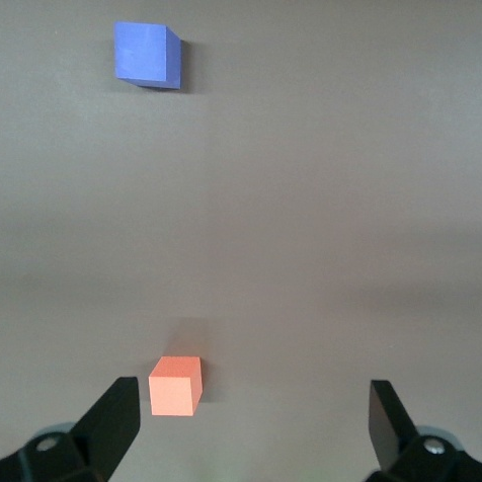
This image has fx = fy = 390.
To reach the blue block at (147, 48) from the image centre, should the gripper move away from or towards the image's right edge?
Away from

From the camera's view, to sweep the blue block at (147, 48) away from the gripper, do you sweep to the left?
Yes

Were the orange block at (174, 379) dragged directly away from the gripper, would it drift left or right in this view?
Left

